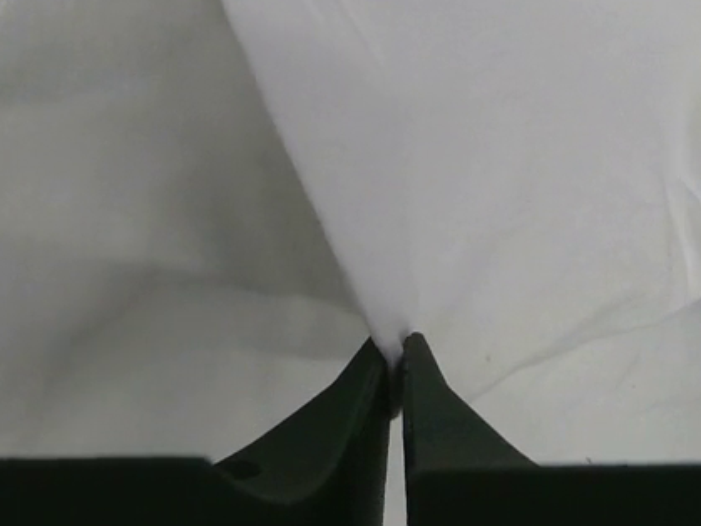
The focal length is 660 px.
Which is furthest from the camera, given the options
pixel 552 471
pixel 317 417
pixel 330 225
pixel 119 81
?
pixel 330 225

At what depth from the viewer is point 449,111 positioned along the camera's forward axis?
175 millimetres

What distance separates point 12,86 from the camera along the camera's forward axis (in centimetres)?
14.5

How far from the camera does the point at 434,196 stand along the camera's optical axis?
180mm

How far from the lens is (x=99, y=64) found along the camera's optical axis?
14.9cm

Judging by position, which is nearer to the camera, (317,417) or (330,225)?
(317,417)

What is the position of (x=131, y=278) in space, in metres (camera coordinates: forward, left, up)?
(0.166, 0.053, -0.004)

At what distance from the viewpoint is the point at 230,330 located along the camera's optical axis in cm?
17.8

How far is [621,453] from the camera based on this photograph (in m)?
0.24

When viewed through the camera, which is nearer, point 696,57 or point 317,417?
point 317,417

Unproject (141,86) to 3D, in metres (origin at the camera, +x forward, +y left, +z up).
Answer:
(0.153, 0.047, 0.040)

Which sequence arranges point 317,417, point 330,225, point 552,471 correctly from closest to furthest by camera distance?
1. point 552,471
2. point 317,417
3. point 330,225

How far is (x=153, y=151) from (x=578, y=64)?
0.384 ft

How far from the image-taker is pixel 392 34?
0.16m

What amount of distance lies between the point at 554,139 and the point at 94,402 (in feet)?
0.47

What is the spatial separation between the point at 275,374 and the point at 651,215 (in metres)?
0.12

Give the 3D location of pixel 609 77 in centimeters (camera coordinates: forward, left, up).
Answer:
(18.5, -7.6, 5.4)

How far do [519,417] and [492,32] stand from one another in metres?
0.12

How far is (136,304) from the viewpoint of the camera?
16.8 centimetres

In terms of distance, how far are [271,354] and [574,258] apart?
95mm

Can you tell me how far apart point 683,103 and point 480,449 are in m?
0.16

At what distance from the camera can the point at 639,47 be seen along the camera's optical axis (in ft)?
0.61

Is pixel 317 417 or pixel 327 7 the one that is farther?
pixel 327 7
